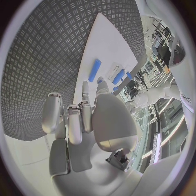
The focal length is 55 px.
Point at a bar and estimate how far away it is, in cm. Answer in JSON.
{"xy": [94, 69], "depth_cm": 12.0}
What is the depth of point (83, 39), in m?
0.072
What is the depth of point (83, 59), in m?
0.102
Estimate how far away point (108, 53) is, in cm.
12.2
